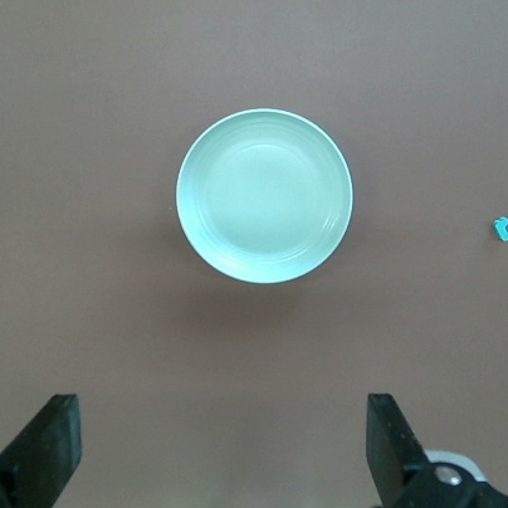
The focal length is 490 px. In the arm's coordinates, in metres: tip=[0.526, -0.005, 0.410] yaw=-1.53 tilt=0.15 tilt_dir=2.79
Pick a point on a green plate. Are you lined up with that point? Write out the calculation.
Green plate: pixel (264, 189)
Spot straight below the gripper: (267, 192)
Gap right in the picture: about -0.003 m
Gap up in the picture: about 0.004 m
Picture right, in the arm's axes = (cos(yaw), sin(yaw)) = (cos(-1.53), sin(-1.53)) = (0.041, -0.999)
Picture up, in the arm's axes = (-sin(yaw), cos(yaw)) = (0.999, 0.041)
Move = gap right * picture right + gap up * picture up = -0.003 * (0.041, -0.999) + 0.004 * (0.999, 0.041) = (0.004, 0.003) m
Goal = tip + move = (0.526, -0.005) + (0.004, 0.003) = (0.530, -0.002) m
Length of the move = sqrt(0.004^2 + 0.003^2) = 0.005 m
Lined up (within 0.02 m)? 0.005 < 0.02, so yes
